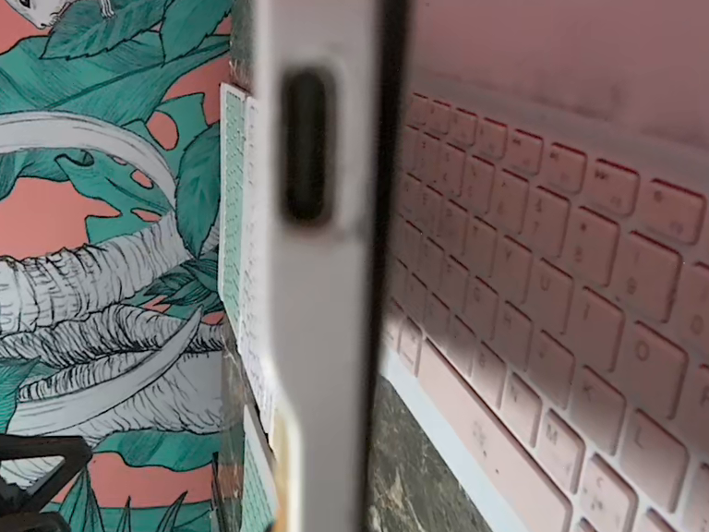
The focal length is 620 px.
How far do you reckon pixel (494, 382) is from pixel (414, 513)? Give it in millimeters. Roughly is fine. 104 millimeters.
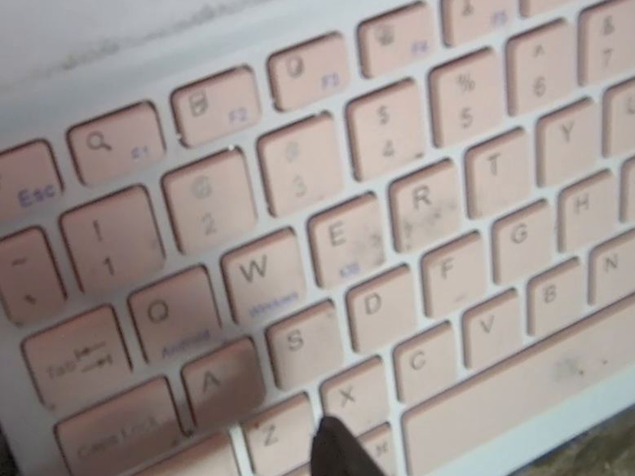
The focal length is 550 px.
How far do you reckon pixel (244, 271) is from pixel (189, 194)? Give it in millimeters. Roughly is fine. 17 millimeters.
